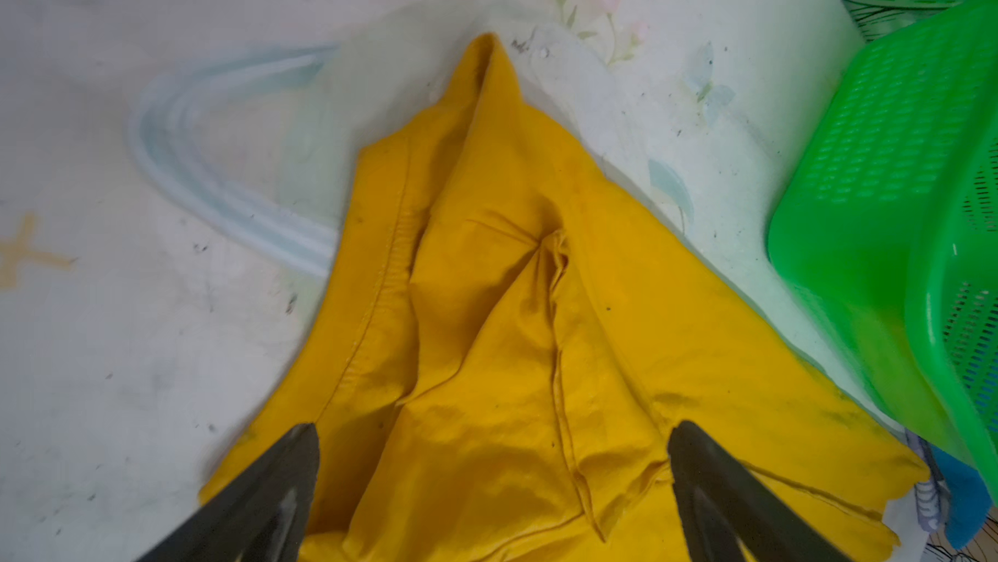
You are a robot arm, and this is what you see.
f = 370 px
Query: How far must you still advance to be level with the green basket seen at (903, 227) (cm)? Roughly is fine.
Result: Close to 11 cm.
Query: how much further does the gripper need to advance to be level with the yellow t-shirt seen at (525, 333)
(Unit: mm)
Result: The yellow t-shirt seen at (525, 333) is 90 mm ahead.
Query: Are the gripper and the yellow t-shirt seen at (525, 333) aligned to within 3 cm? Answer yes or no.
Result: No
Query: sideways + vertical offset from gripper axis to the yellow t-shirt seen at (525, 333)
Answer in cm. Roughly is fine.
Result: The sideways and vertical offset from the gripper's axis to the yellow t-shirt seen at (525, 333) is 2 cm to the right and 4 cm down.
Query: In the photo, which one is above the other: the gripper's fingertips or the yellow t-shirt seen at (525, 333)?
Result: In the photo, the yellow t-shirt seen at (525, 333) is above the gripper's fingertips.
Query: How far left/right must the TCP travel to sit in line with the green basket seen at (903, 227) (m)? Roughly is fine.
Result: That's 0.21 m to the right.
